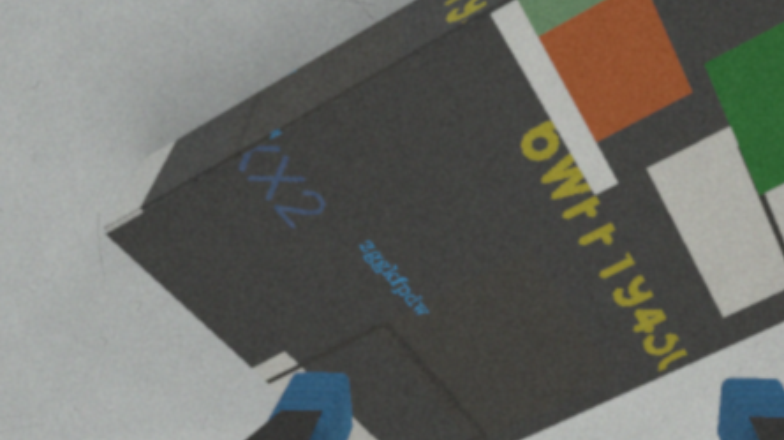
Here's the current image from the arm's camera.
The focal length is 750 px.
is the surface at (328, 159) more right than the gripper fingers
No

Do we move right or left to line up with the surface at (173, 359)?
The answer is left.

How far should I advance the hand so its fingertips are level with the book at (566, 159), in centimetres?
6.0 centimetres or so.

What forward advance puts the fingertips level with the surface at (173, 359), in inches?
Approx. 3.8 inches.

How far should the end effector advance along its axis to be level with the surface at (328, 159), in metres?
I'd say 0.051 metres.

